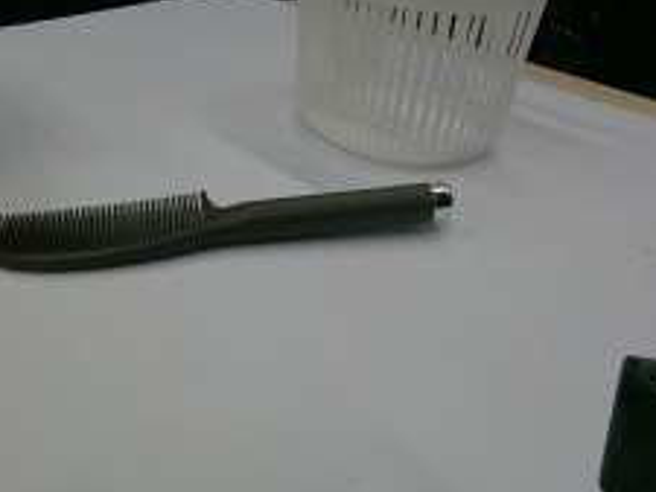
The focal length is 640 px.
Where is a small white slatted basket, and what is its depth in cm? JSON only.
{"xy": [412, 53], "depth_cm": 31.0}
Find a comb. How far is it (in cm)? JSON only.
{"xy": [132, 231], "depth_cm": 29.1}
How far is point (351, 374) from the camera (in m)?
0.228
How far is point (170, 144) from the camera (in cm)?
37.6
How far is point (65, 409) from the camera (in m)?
0.215
